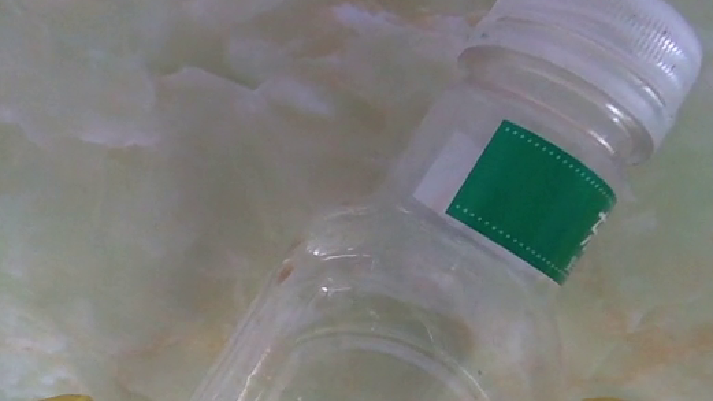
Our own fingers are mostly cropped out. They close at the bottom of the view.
Pointing the fingers straight at the white cap calls for a shift of 2 in right and 2 in up.
From the hand's current position, the green label is to the right.
The gripper, to aim squarely at the green label, must move in the image up.
The scene depth at the white cap is 4 in.
